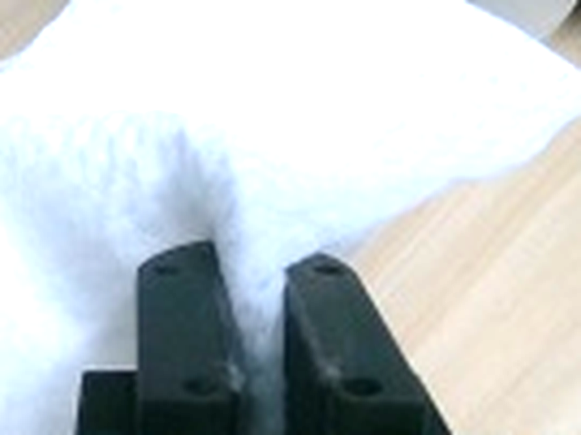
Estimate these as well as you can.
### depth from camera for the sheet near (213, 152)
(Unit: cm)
10

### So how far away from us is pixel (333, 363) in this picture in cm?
8

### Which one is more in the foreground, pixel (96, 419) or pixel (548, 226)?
pixel (96, 419)

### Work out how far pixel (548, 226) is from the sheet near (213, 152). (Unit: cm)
20

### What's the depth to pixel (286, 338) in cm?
9

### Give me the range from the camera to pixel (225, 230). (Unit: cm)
10

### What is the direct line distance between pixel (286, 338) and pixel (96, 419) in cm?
2

